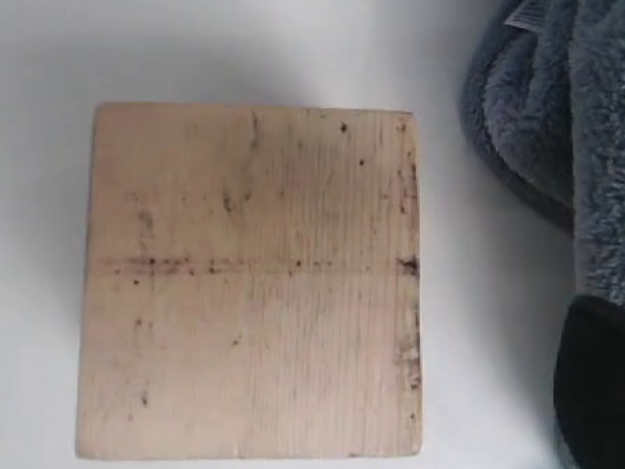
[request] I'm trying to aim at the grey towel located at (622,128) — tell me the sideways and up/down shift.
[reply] Right: 8.7 cm; up: 2.7 cm.
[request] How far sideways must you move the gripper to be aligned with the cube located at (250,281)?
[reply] Left: 0.5 cm.
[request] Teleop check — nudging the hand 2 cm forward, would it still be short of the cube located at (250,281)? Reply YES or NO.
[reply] YES.
